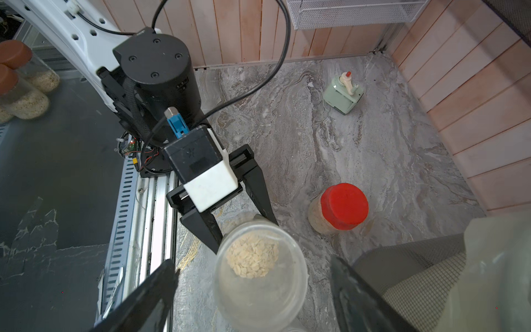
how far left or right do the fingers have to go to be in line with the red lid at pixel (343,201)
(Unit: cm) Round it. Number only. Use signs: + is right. 14
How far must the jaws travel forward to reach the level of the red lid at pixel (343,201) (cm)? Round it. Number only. 18
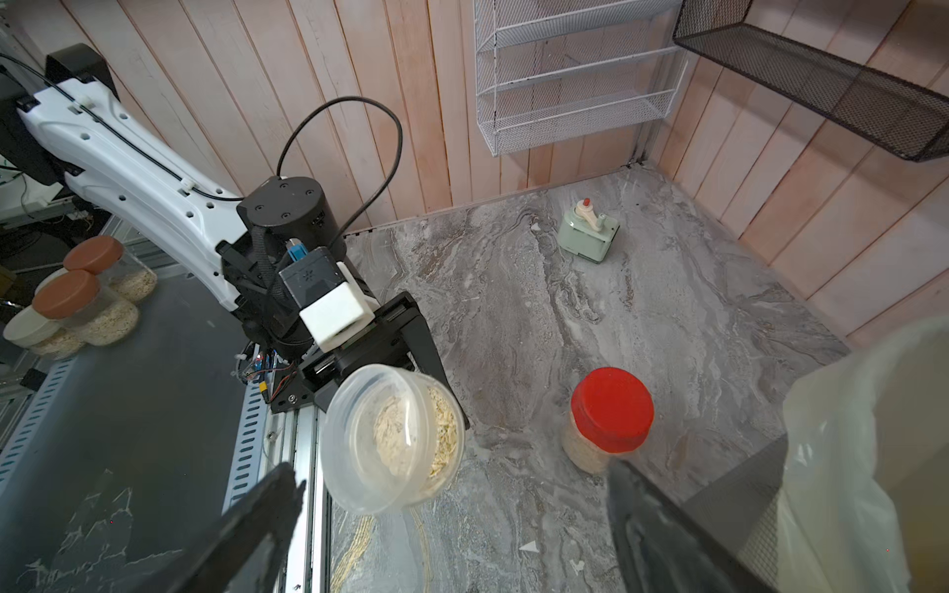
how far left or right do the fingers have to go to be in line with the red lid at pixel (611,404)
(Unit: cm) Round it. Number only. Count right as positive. 14
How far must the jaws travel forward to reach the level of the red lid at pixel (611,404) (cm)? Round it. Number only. 17
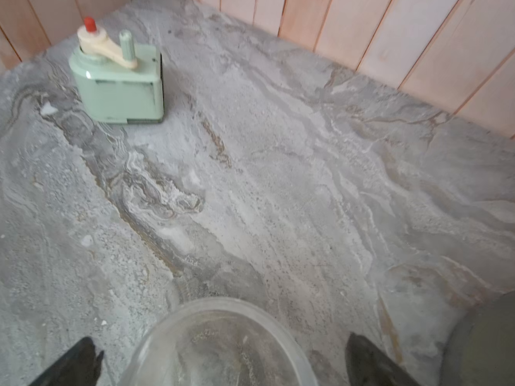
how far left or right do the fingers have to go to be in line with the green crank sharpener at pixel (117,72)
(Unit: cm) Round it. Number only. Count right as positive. -10
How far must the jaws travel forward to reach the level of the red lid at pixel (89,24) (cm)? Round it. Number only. 21
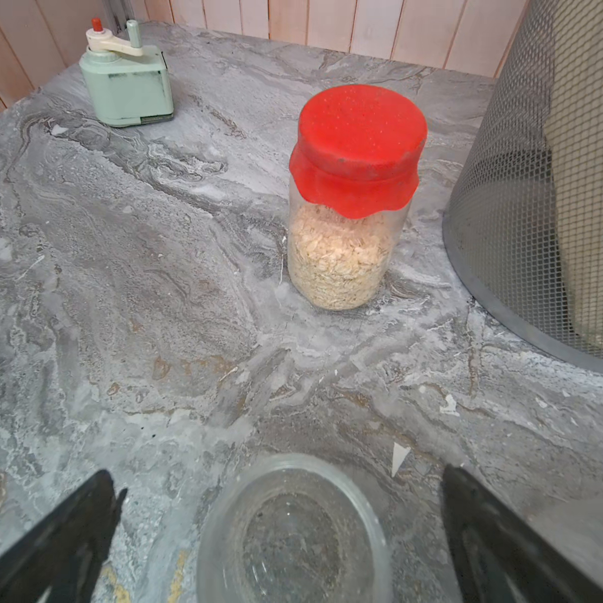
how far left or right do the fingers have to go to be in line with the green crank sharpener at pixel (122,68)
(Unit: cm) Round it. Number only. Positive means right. -17
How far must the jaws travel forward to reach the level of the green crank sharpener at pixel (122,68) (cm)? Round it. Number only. 35
